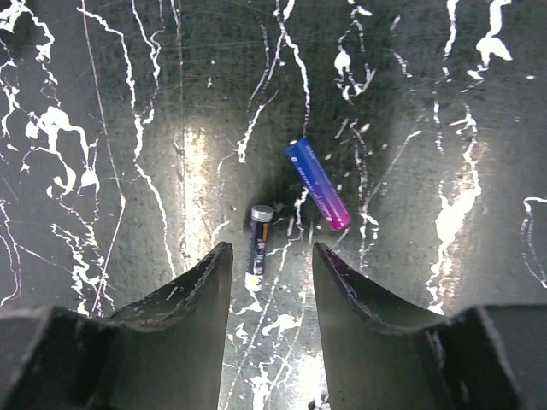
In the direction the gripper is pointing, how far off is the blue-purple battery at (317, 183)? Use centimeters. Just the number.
2.0

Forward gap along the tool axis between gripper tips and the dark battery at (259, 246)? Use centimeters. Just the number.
0.7

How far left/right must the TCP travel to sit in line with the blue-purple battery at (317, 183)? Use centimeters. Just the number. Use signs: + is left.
-1.9

